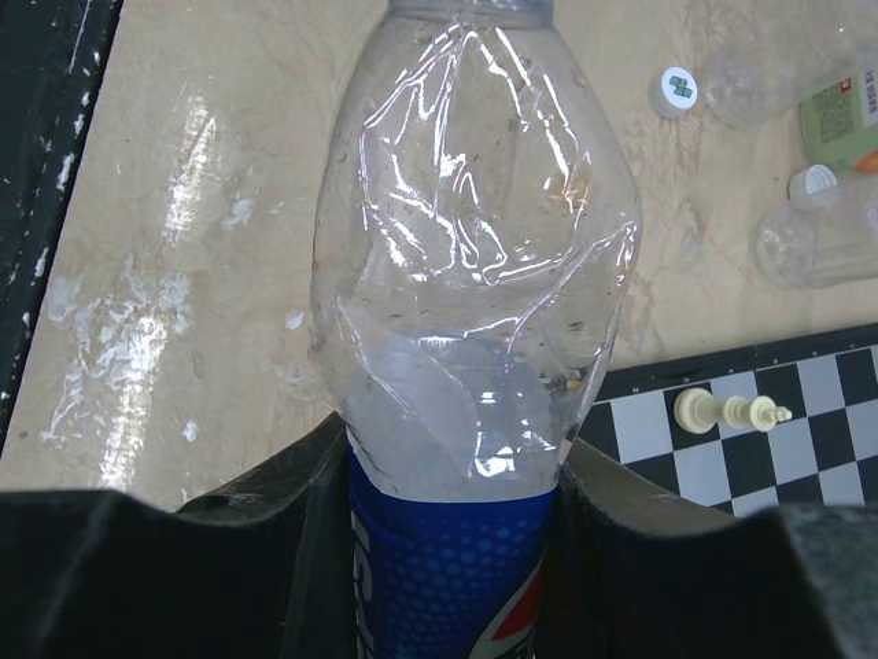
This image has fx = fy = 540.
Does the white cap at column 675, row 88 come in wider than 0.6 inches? Yes.
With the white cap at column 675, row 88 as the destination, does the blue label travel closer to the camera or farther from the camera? Farther.
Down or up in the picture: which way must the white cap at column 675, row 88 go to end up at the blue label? Down.
